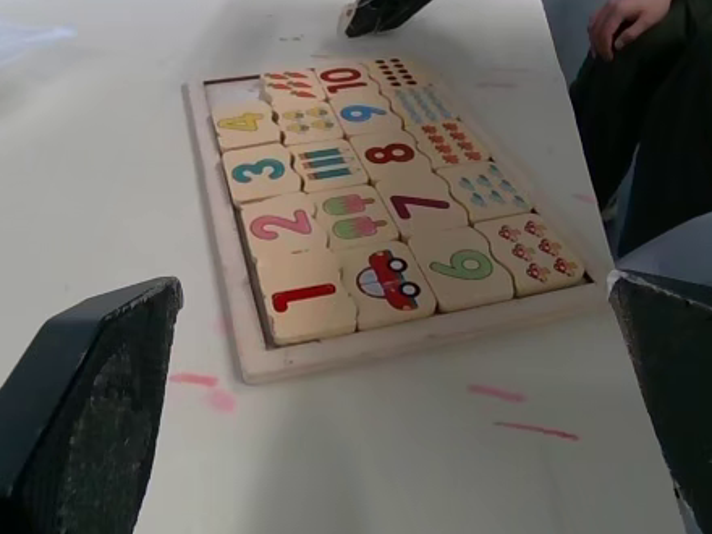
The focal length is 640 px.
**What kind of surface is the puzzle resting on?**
A white tabletop with pink and red marks

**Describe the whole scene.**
A wooden puzzle tray holds tiles showing colourful numbers and matching pictures, such as a red car, and one corner of the tray is empty. It sits on a pale surface with pink and red marks, with the dark gripper jaws at the left and right edges. A hand and dark clothing of a person show at the upper right, and part of a dark object holding something pale is at the top.

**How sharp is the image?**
Slightly soft and grainy

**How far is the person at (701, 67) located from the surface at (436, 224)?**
81.1 centimeters

